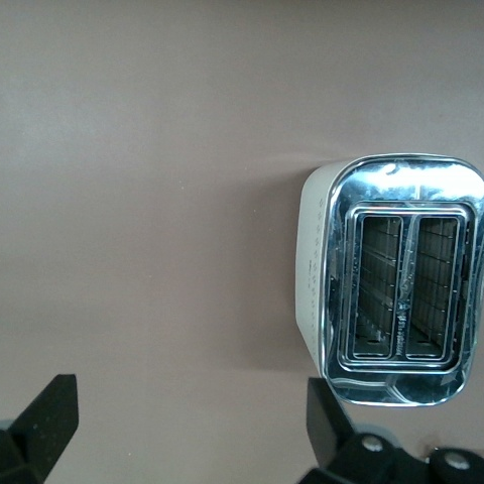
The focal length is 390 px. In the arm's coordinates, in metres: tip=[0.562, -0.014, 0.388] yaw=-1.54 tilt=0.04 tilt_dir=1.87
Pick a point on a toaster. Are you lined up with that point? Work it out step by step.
Toaster: at (401, 277)
Spot straight below the gripper: (223, 251)
Offset right in the image ~ 0.178 m
Offset up in the image ~ -0.002 m
Image right, in the arm's axes = (cos(yaw), sin(yaw)) = (cos(-1.54), sin(-1.54)) = (0.031, -1.000)
Image up, in the arm's axes = (-sin(yaw), cos(yaw)) = (1.000, 0.031)
Move = offset right * image right + offset up * image up = 0.178 * (0.031, -1.000) + (-0.002) * (1.000, 0.031) = (0.004, -0.178) m
Target = tip + move = (0.562, -0.014) + (0.004, -0.178) = (0.566, -0.192) m
Length of the move = sqrt(0.004**2 + (-0.178)**2) = 0.178 m
Lined up (within 0.02 m)? 0.178 >= 0.02, so no
